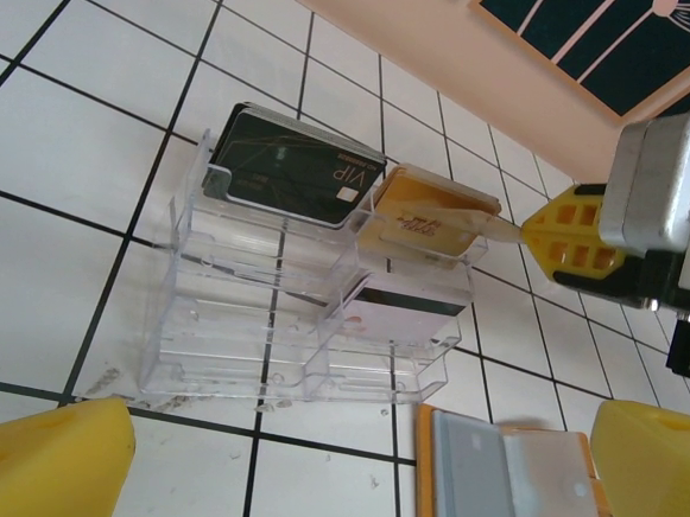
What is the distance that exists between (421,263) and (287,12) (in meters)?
0.374

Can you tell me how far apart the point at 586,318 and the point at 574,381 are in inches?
4.36

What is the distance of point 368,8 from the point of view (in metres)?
0.583

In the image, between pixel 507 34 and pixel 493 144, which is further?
pixel 493 144

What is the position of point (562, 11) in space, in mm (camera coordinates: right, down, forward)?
(278, -316, 584)

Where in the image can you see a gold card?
[421,212]

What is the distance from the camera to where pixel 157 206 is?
0.308 m

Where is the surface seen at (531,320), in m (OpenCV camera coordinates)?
(0.194, 0.065, 0.484)

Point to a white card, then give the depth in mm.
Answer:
(403, 308), 299 mm

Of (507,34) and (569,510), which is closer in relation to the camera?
(569,510)

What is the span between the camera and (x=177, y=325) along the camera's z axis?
10.81 inches

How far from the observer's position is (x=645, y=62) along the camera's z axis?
63.5 cm

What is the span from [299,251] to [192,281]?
0.290 ft

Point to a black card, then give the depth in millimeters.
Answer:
[293, 164], 244 millimeters

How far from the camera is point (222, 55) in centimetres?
42.5

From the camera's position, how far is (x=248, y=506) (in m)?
0.247

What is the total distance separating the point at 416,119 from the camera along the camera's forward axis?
0.569 metres

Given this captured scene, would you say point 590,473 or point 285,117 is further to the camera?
point 590,473

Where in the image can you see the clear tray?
(277, 321)

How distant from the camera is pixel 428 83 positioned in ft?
2.102

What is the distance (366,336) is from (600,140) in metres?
0.628
